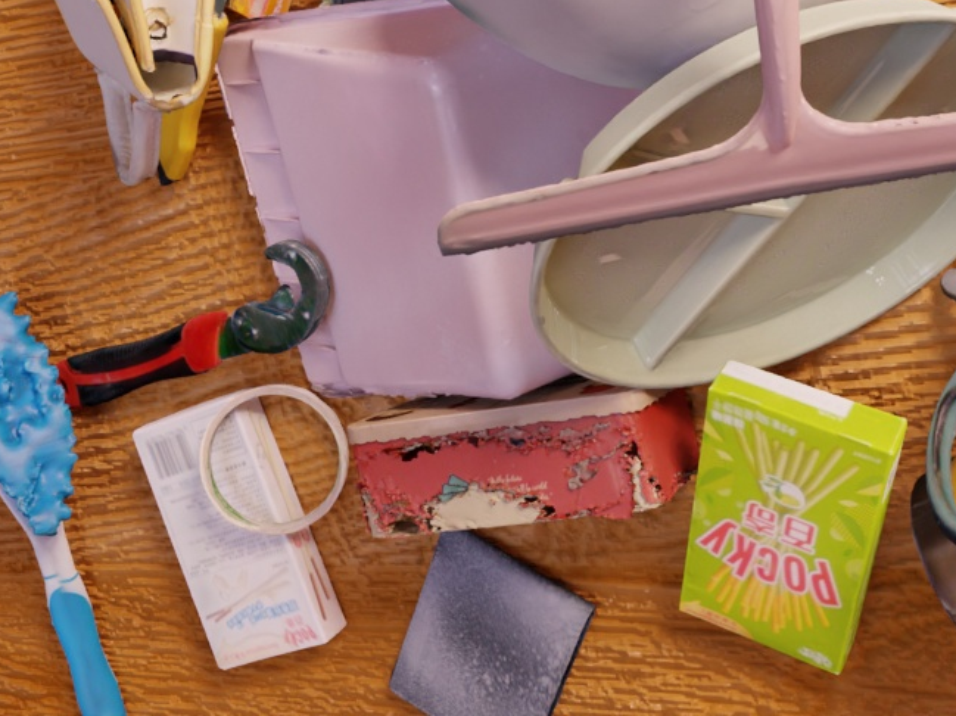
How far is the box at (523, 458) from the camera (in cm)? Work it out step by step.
Opposite edges: (354, 467), (699, 441)
Actual size across the line of sight ≈ 17.6 cm
Size in pixels = sqrt((699 - 354)^2 + (467 - 441)^2) = 346 px
Focal length ≈ 1350 px
Depth = focal length * actual size / size in pixels = 1350 * 17.6 / 346 = 68.7 cm
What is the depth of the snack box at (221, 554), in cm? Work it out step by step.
Opposite edges: (210, 399), (304, 648)
Actual size across the line of sight ≈ 16.1 cm
Size in pixels = sqrt((304 - 210)^2 + (648 - 399)^2) = 266 px
Depth = focal length * actual size / size in pixels = 1350 * 16.1 / 266 = 81.7 cm
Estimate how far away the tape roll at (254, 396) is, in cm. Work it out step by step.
Opposite edges: (273, 383), (273, 535)
Actual size across the line of sight ≈ 8.8 cm
Size in pixels = 535 - 383 = 152 px
Depth = focal length * actual size / size in pixels = 1350 * 8.8 / 152 = 78.2 cm
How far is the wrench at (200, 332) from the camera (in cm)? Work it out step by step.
Opposite edges: (70, 405), (325, 264)
Actual size across the line of sight ≈ 17.2 cm
Size in pixels = sqrt((325 - 70)^2 + (405 - 264)^2) = 291 px
Depth = focal length * actual size / size in pixels = 1350 * 17.2 / 291 = 79.8 cm
